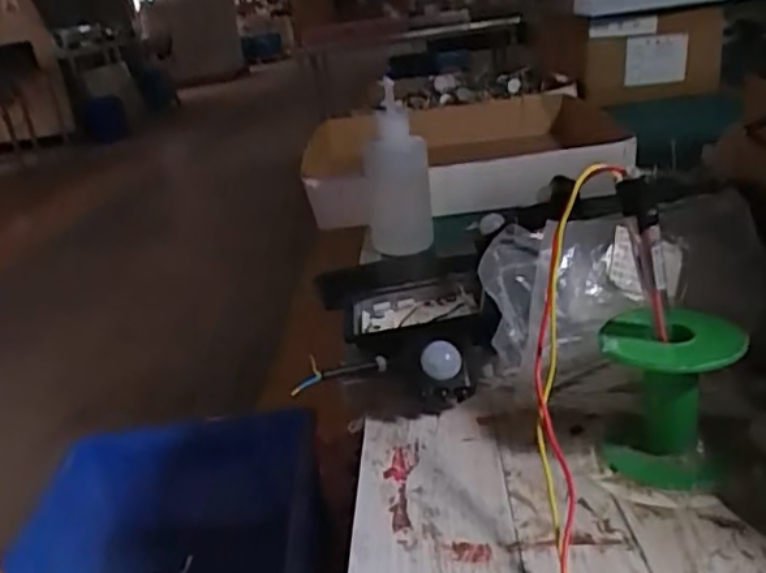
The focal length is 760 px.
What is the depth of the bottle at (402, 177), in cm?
77.5
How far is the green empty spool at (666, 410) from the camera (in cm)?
38.5
